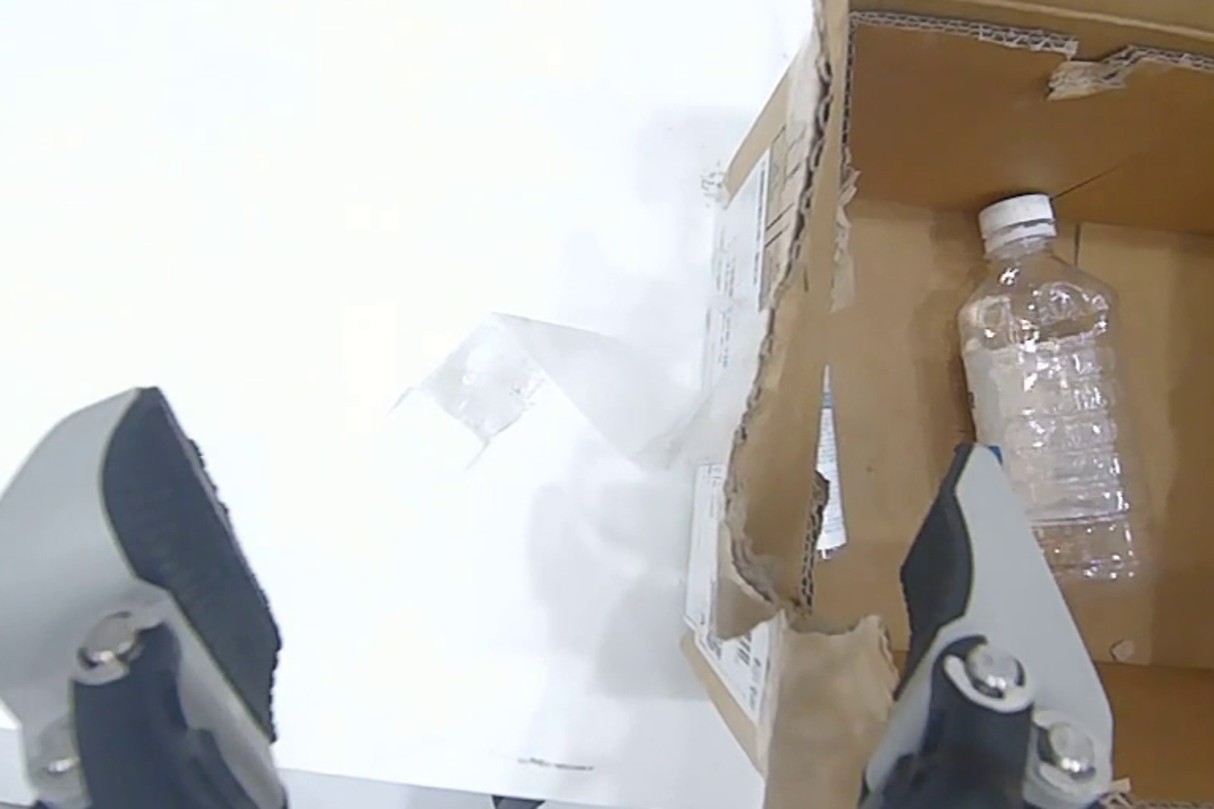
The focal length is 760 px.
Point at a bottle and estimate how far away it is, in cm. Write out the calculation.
Location: (1037, 317)
Edges: (1021, 195), (1070, 580)
Apparent size = √((1070 − 1021)² + (580 − 195)²) = 388 px
Physical size ≈ 18.0 cm
Distance from the camera = focal length × physical size ÷ apparent size = 760 × 18.0 ÷ 388 = 35.3 cm
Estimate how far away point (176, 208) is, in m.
0.37
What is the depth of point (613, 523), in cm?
37.2
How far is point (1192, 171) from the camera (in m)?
0.30
